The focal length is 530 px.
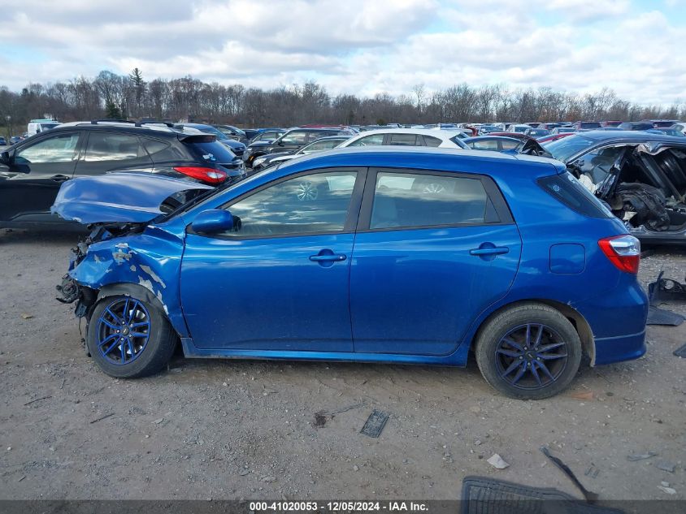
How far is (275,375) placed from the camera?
4027 millimetres

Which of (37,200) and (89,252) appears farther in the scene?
(37,200)

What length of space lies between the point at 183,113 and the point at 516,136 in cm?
6229

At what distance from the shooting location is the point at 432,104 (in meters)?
75.6

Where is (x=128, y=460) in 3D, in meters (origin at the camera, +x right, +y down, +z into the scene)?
(-1.24, 1.18, 3.08)

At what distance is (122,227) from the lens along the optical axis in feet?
13.6

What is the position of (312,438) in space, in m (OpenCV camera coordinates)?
(-0.19, 1.12, 3.29)

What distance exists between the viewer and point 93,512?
2688 millimetres

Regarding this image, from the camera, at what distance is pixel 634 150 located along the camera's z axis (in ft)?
26.0

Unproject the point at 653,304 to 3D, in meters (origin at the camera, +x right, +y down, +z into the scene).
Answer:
(3.27, 0.50, 5.62)

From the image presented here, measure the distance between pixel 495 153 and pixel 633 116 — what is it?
74.7 m

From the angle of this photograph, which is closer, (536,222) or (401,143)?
(536,222)

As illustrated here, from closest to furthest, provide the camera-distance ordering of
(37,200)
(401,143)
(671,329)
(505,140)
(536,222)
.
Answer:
(536,222), (671,329), (37,200), (401,143), (505,140)

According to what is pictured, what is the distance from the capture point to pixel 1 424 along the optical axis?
341cm

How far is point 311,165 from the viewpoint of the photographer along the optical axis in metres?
3.74

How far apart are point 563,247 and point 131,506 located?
2926mm

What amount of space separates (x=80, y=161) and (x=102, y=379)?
4752 mm

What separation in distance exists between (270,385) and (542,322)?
1950 mm

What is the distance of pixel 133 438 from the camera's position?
3284 mm

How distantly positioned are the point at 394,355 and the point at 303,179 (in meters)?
1.37

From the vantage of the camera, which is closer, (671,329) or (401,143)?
(671,329)

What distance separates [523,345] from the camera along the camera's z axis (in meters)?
3.59

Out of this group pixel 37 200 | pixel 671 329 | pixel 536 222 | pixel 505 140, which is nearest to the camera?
pixel 536 222
